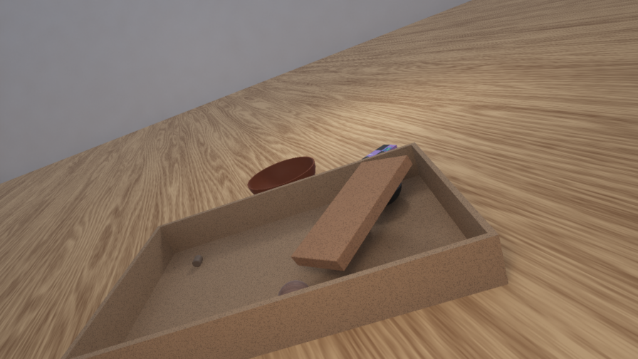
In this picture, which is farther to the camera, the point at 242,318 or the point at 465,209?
the point at 465,209

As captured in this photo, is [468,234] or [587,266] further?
[468,234]

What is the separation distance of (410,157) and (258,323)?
0.49 metres

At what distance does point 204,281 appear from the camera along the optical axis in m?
0.76

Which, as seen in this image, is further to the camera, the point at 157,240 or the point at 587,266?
the point at 157,240

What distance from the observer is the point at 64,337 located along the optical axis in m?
0.75

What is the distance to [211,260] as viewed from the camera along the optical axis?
32.53 inches

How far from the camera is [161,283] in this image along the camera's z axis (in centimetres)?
80.6

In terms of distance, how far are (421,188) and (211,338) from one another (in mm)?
488

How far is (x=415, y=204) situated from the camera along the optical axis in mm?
756

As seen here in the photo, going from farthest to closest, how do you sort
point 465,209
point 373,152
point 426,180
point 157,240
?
point 373,152, point 157,240, point 426,180, point 465,209

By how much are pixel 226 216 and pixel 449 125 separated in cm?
63.9

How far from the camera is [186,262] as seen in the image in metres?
0.86

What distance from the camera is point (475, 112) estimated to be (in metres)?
1.12

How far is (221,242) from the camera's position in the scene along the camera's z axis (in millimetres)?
889

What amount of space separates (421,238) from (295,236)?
264mm

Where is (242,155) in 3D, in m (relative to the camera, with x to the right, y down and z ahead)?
(-0.297, -0.093, 1.552)

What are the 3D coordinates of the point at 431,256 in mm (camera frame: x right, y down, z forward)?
(137, 93, 485)

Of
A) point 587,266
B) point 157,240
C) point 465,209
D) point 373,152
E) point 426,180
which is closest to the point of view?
point 587,266

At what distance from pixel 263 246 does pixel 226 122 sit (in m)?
1.76

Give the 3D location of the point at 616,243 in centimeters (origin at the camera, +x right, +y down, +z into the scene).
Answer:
(37.7, 8.1, 50.5)

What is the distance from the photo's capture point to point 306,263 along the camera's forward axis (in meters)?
0.63

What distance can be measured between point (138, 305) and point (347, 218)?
16.61 inches
